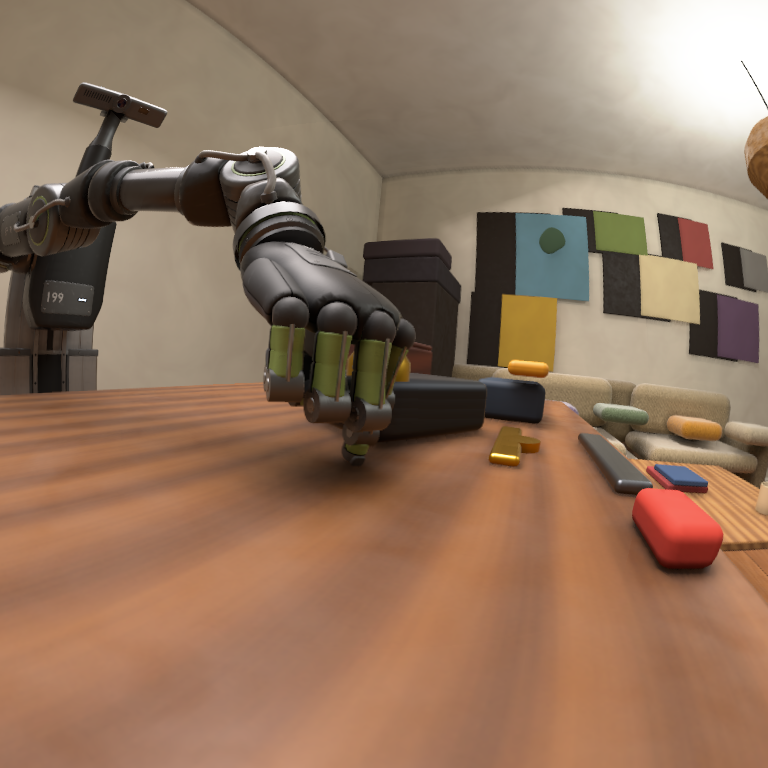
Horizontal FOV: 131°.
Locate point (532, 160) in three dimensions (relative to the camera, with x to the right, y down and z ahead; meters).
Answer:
(1.352, -2.035, 2.391)

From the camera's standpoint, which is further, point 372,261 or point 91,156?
point 372,261

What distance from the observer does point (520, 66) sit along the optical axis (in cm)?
131.8

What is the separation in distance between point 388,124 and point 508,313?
6.237 ft

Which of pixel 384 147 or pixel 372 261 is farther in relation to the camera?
pixel 384 147

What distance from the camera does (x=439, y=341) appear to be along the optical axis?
2.275m

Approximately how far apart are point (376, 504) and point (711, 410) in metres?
3.003

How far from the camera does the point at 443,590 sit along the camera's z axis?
0.082 m

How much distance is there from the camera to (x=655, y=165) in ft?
5.951

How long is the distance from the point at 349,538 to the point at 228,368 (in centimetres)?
184.4

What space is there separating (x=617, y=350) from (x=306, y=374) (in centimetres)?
296.3

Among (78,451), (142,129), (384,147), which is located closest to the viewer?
(78,451)

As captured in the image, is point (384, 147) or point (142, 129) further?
point (384, 147)

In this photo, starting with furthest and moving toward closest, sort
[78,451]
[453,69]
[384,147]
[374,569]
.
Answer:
[384,147], [453,69], [78,451], [374,569]

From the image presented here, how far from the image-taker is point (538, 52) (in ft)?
3.780

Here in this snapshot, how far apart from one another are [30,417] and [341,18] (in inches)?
89.97

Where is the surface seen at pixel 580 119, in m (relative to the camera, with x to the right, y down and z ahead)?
(1.465, -1.972, 1.656)

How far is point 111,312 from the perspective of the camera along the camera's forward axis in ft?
3.485

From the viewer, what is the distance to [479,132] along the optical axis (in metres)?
2.151

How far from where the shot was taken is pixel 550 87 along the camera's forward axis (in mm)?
1432

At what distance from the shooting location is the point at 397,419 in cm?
25.0

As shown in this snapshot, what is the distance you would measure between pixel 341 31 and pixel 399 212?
1967mm

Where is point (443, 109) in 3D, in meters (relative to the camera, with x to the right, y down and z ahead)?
(0.449, -2.073, 1.927)
